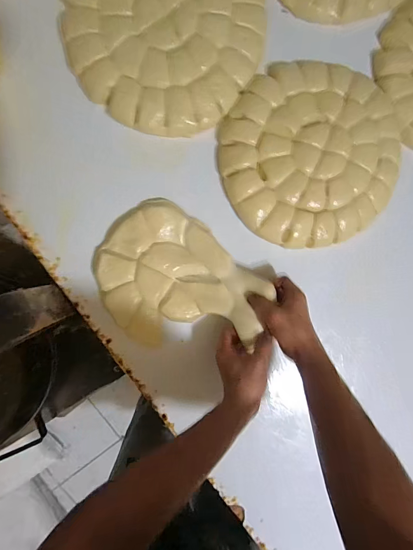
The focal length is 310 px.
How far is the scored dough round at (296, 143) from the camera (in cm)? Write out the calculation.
Edge pixels: (305, 59), (305, 248)
Physical size ≈ 32.2 cm
Apparent size = 248 - 59 = 189 px
Depth = focal length · physical size / apparent size = 310 · 32.2 / 189 = 52.8 cm
